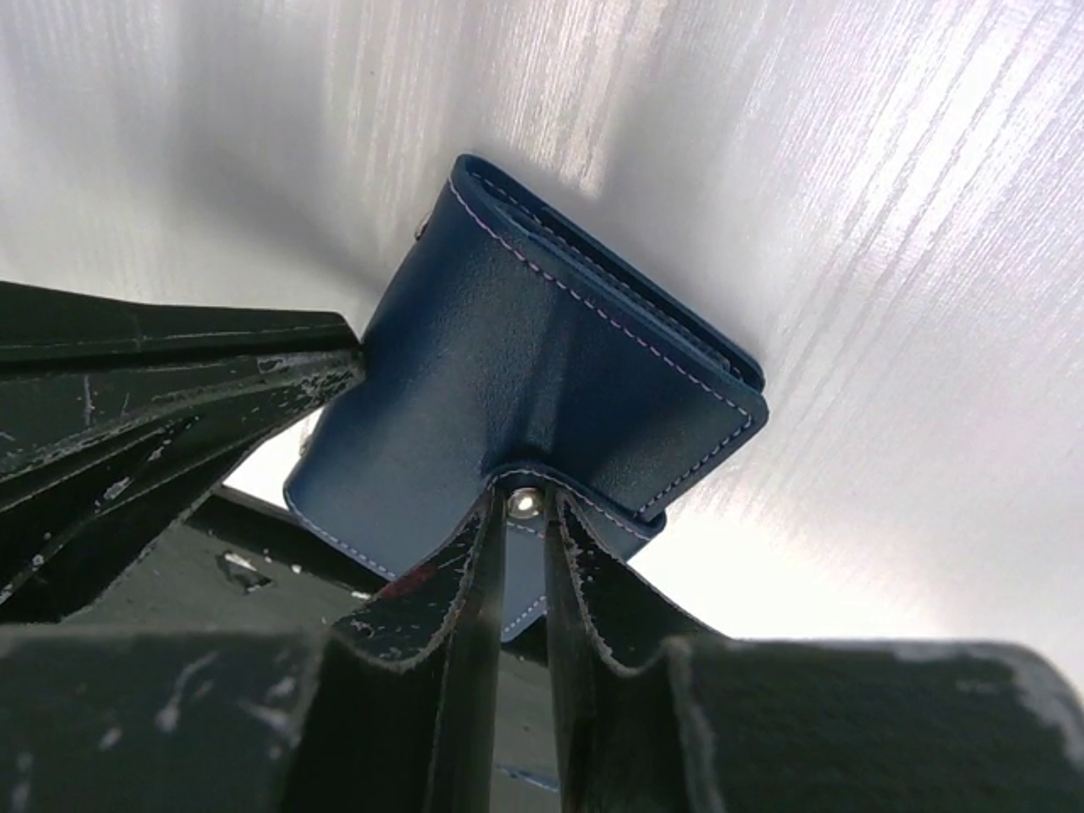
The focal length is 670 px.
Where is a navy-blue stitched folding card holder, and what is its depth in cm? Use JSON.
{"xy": [529, 363], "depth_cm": 13.3}
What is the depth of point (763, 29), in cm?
10.2
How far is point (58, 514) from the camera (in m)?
0.113
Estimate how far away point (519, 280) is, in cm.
12.1
